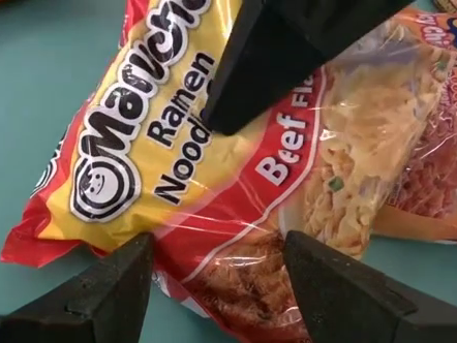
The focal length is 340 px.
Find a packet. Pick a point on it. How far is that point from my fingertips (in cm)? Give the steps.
Where the fingertips would meet: at (221, 248), depth ≈ 11.0 cm
Packet: at (144, 174), depth ≈ 9.7 cm
Forward = object depth - fingertip depth = 9.7 - 11.0 = -1.3 cm
Right of the fingertips ≈ -2.3 cm
Down from the fingertips ≈ -2.4 cm
Total distance = √(forward² + right² + down²) = √((-1.3)² + (-2.3)² + (-2.4)²) = 3.6 cm
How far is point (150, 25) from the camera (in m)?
0.099
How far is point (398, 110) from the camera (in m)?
0.105
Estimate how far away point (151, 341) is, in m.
0.107
